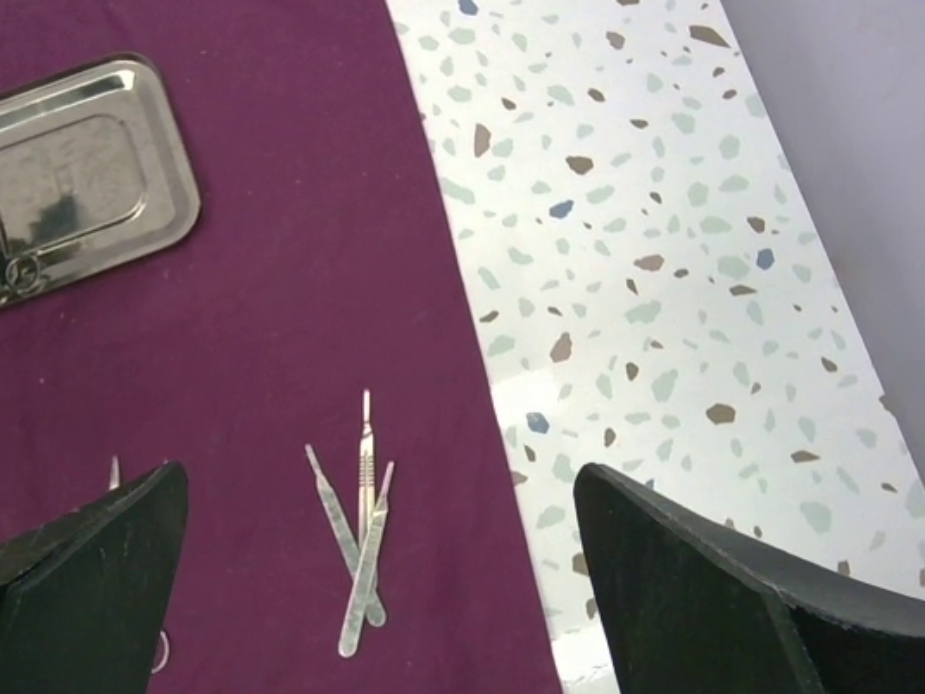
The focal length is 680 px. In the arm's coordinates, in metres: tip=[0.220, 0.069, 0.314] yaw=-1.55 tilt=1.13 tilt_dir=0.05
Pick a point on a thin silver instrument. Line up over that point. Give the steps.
Thin silver instrument: at (328, 498)
Where the gripper would land: (412, 545)
Error right in the picture ≈ -0.054 m
Error up in the picture ≈ 0.030 m
Picture right, in the arm's axes = (cos(yaw), sin(yaw)) = (cos(-1.55), sin(-1.55)) = (0.021, -1.000)
Picture up, in the arm's axes = (-sin(yaw), cos(yaw)) = (1.000, 0.021)
Move = error right · picture right + error up · picture up = -0.054 · (0.021, -1.000) + 0.030 · (1.000, 0.021) = (0.029, 0.055) m
Goal = tip + move = (0.220, 0.069) + (0.029, 0.055) = (0.249, 0.124) m
Length of the move = √(0.029² + 0.055²) = 0.062 m
Lined up already (within 0.02 m)? 0.062 ≥ 0.02, so no
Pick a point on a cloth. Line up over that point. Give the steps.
Cloth: at (225, 351)
Where the gripper would land: (412, 545)
Error right in the picture ≈ -0.128 m
Error up in the picture ≈ 0.131 m
Picture right, in the arm's axes = (cos(yaw), sin(yaw)) = (cos(-1.55), sin(-1.55)) = (0.021, -1.000)
Picture up, in the arm's axes = (-sin(yaw), cos(yaw)) = (1.000, 0.021)
Move = error right · picture right + error up · picture up = -0.128 · (0.021, -1.000) + 0.131 · (1.000, 0.021) = (0.128, 0.131) m
Goal = tip + move = (0.220, 0.069) + (0.128, 0.131) = (0.348, 0.200) m
Length of the move = √(0.128² + 0.131²) = 0.183 m
Lined up already (within 0.02 m)? 0.183 ≥ 0.02, so no
